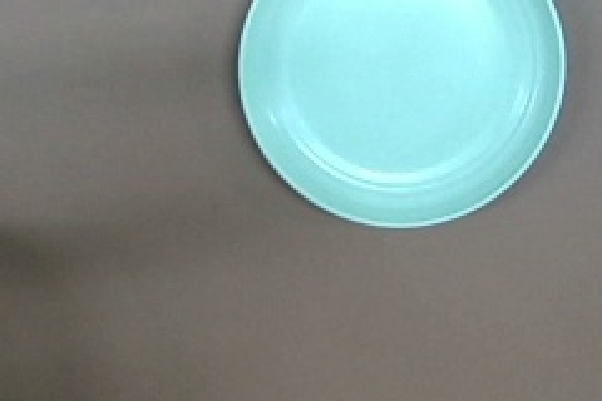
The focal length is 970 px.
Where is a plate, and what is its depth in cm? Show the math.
Pixel: (402, 56)
Edges: (239, 66), (563, 66)
Size in the image = 563 - 239 = 324 px
Actual size ~ 19.9 cm
Depth = focal length * actual size / size in the image = 970 * 19.9 / 324 = 59.6 cm
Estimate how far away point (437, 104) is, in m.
0.61
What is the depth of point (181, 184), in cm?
63.6
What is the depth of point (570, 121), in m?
0.62
